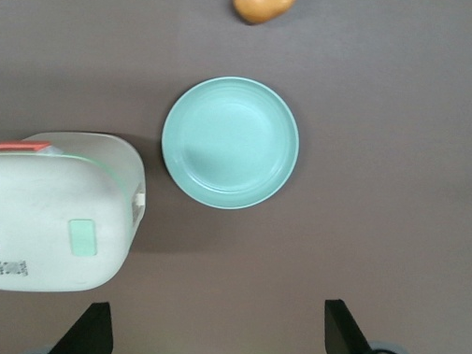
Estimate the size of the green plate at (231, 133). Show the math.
True size ≈ 20.0 cm
Edges: (166, 164), (294, 121)
Size in pixels = √((294 - 166)² + (164 - 121)²) = 135 px
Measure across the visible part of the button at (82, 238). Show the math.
True size ≈ 2.6 cm
Edges: (70, 238), (94, 238)
Size in pixels = 94 - 70 = 24 px
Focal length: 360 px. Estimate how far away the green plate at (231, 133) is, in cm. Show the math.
Depth = focal length × true size / size in pixels = 360 × 20.0 / 135 = 53.3 cm
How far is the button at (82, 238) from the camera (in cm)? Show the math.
Depth = focal length × true size / size in pixels = 360 × 2.6 / 24 = 39.0 cm
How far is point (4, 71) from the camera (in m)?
0.501
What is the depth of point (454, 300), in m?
0.669
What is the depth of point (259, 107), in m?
0.529
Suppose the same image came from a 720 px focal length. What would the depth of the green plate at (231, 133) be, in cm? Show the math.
Depth = focal length × true size / size in pixels = 720 × 20.0 / 135 = 106.7 cm
